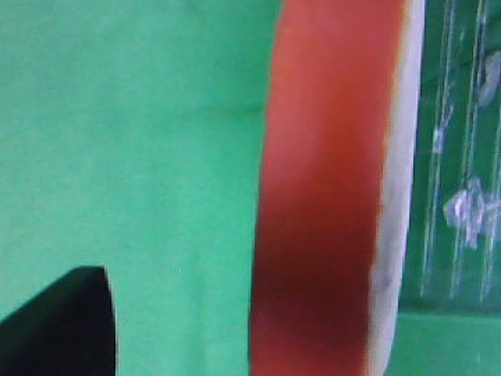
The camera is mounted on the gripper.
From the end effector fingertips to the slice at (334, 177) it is 3 centimeters.
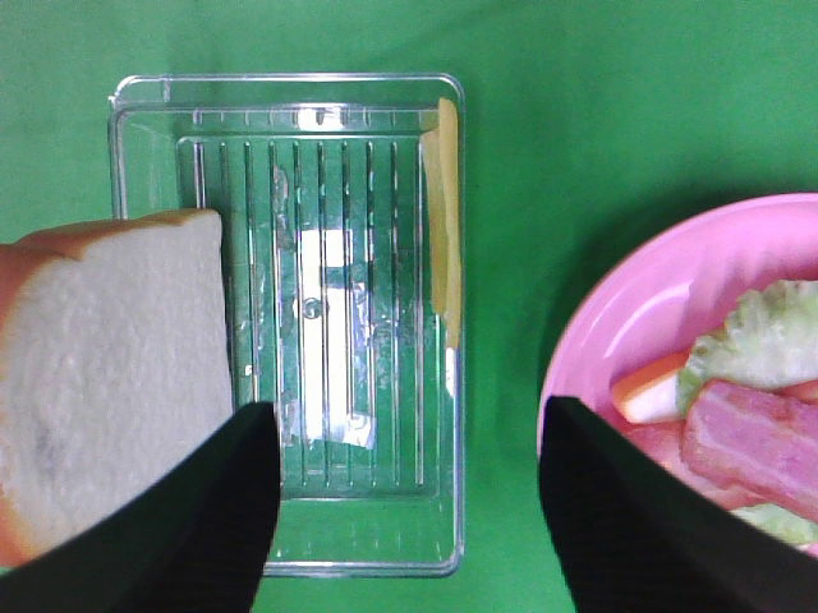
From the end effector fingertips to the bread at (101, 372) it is 12 centimeters.
